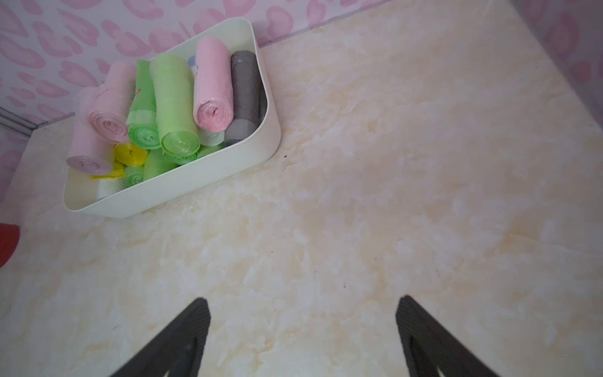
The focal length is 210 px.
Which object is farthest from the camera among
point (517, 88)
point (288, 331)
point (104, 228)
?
point (104, 228)

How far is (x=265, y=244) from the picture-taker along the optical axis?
0.304 m

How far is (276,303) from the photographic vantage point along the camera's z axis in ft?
0.901

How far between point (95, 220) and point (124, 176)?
136mm

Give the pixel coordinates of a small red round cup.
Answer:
(7,241)

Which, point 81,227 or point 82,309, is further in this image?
point 81,227

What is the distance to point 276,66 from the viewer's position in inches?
16.44

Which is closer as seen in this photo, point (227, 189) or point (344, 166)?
point (344, 166)

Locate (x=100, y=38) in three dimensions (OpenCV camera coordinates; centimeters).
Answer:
(-41.4, -29.3, 44.0)

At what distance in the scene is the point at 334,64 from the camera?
0.382m

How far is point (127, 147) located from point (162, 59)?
0.472 ft

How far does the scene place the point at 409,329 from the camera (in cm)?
8.4

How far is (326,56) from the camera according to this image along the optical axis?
0.393 m

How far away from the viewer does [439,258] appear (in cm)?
24.5

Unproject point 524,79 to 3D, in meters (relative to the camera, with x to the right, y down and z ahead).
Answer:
(0.308, -0.139, 0.287)

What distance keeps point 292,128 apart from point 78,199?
37.0 centimetres

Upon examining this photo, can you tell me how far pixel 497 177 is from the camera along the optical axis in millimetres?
257

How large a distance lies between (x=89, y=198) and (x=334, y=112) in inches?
17.24
